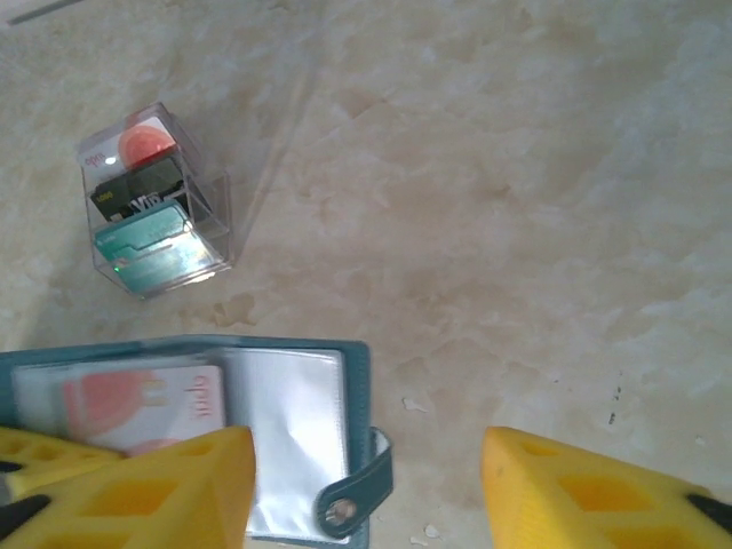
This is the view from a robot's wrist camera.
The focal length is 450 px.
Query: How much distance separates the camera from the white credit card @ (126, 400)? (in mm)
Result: The camera is 184 mm from the white credit card @ (126, 400).
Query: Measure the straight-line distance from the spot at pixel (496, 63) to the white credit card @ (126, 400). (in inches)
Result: 12.9 in or so.
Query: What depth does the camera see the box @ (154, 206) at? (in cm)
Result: 34.9 cm from the camera.
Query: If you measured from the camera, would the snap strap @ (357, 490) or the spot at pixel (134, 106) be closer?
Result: The nearer one is the snap strap @ (357, 490).
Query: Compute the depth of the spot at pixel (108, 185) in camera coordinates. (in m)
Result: I'd say 0.364 m.
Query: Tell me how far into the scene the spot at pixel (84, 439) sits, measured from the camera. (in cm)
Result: 18.5 cm.
